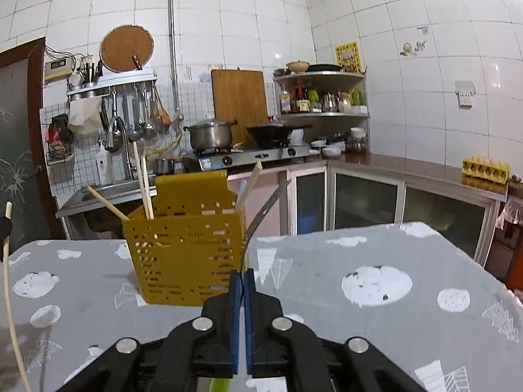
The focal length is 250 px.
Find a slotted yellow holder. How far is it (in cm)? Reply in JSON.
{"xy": [184, 252], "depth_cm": 29.2}
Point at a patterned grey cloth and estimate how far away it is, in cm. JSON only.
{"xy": [406, 292], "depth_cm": 27.4}
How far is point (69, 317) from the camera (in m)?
0.276
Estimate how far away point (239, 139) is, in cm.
176.8
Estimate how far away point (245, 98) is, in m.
1.716
